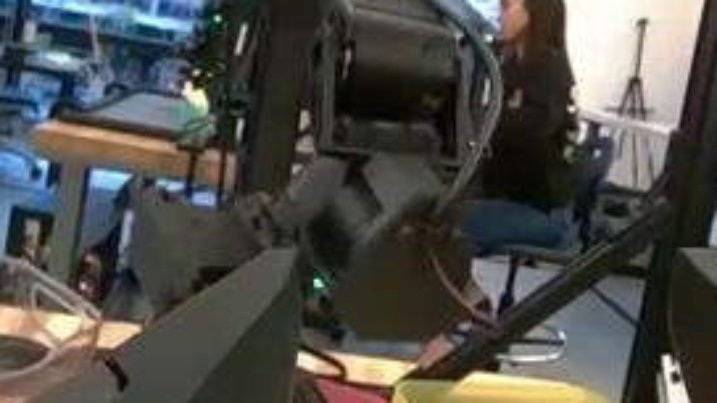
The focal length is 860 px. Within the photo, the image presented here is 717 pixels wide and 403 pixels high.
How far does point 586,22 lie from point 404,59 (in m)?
4.690

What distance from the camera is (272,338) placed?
91mm

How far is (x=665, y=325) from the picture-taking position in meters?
0.719

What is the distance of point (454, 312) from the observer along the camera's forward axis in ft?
1.304

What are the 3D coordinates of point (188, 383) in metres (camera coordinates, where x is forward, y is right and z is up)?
(0.072, -0.014, -0.015)

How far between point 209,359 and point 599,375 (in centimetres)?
335.3

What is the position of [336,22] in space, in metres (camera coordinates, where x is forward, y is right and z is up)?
(0.425, -0.011, 0.090)

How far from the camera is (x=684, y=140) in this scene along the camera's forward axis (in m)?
0.693

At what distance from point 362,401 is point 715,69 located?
1.264 feet

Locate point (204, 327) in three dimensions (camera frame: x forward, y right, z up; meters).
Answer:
(0.083, -0.014, -0.012)

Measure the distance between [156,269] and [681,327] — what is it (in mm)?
356

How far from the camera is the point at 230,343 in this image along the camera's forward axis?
7.9 centimetres

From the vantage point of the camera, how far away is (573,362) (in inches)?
128.25

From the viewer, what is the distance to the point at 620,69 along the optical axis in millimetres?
4849

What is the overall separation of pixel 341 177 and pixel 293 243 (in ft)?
0.155

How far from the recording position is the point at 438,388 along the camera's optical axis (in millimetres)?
691

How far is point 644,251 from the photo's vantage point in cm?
70.4

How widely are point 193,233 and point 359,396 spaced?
0.255 metres
